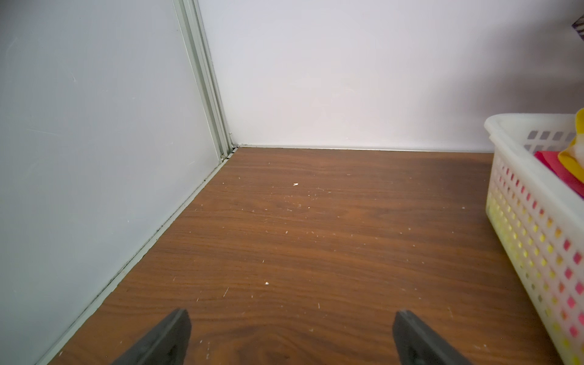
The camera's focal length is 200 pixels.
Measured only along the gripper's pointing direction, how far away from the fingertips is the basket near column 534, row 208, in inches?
3.2
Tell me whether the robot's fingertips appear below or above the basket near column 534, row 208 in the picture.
below
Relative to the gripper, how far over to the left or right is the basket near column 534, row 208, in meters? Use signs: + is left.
-0.194
